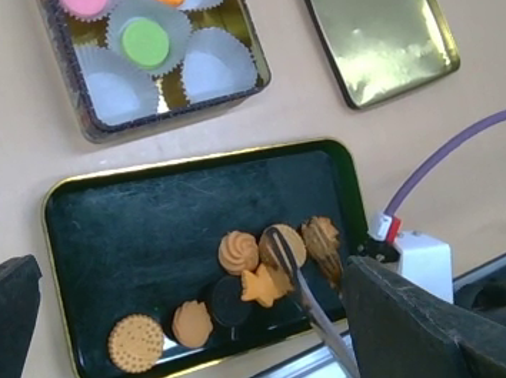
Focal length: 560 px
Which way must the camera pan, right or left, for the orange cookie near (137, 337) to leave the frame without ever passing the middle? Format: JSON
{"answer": "right"}

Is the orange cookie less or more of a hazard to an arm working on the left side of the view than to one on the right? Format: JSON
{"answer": "more"}

